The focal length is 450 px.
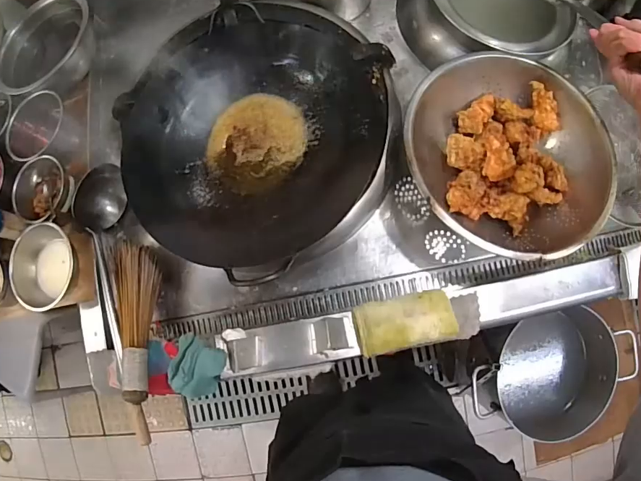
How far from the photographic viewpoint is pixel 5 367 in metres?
1.168

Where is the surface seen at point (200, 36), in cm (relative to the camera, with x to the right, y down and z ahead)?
(-21.8, -37.5, 73.2)

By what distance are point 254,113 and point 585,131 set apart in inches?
23.87

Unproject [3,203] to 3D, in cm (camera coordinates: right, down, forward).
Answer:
(-65.6, -8.9, 74.8)

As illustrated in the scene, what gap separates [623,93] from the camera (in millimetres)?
375

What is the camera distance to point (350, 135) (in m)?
0.701

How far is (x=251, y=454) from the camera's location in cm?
144.4

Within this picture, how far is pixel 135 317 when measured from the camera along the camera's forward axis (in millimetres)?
752

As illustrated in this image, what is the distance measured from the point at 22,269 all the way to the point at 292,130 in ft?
1.964

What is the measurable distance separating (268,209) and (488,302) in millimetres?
410

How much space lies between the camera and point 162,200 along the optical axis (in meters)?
0.709

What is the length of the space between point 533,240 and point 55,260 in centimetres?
90.2

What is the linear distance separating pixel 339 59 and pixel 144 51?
0.498m

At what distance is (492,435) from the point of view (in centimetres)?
145.1

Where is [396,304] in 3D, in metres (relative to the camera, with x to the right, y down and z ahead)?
(0.124, 0.104, 0.712)

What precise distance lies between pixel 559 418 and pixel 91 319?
1032mm

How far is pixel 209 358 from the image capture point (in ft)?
2.337

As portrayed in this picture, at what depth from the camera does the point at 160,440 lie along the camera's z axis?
1.496m
